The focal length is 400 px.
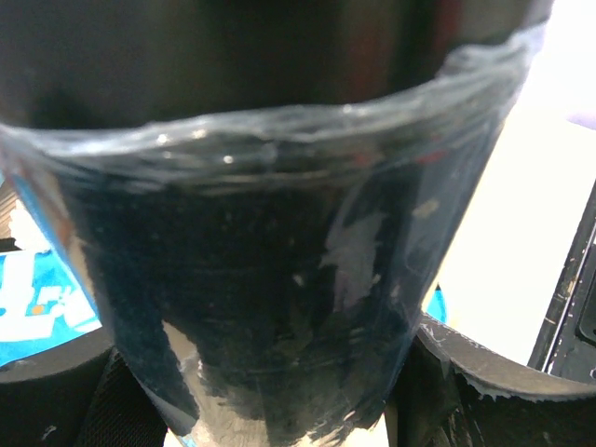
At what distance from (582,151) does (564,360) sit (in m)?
0.327

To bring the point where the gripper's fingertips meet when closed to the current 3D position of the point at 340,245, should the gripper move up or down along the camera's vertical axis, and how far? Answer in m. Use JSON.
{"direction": "up", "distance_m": 0.023}

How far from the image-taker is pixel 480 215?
488 mm

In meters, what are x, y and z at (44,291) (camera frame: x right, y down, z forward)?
(-0.266, 0.072, 0.424)

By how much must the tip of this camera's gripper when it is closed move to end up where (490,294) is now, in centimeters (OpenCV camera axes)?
(20.9, 5.0, 27.3)

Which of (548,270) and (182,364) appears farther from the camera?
(548,270)

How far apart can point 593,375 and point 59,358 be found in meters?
0.441

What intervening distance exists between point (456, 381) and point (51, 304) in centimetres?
45.0

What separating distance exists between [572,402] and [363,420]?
0.221ft

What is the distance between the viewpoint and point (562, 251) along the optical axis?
448 millimetres

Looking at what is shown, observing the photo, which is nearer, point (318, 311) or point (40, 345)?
point (318, 311)

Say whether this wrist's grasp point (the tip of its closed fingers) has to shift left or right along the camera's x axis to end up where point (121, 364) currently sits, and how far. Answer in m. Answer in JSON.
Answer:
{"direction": "left", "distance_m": 0.034}

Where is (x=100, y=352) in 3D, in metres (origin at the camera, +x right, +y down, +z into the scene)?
(-0.039, 0.026, 0.080)

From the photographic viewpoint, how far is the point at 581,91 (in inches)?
23.01

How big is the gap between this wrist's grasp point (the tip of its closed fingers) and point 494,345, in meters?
0.324

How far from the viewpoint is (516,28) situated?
0.159 feet

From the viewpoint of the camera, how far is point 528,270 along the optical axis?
436 mm

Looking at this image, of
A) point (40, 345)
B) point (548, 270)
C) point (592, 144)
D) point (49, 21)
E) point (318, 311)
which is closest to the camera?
point (49, 21)

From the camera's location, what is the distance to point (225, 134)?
0.046 m

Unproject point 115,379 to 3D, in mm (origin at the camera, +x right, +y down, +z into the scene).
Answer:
(-31, 26, 67)

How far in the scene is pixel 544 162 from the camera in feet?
1.758

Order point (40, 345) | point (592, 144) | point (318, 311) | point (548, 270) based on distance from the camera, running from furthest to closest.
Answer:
point (592, 144), point (548, 270), point (40, 345), point (318, 311)

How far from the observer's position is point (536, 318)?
1.316 feet

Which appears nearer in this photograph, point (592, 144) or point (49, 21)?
point (49, 21)

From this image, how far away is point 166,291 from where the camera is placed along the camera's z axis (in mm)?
60

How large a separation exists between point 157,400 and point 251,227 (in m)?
0.042
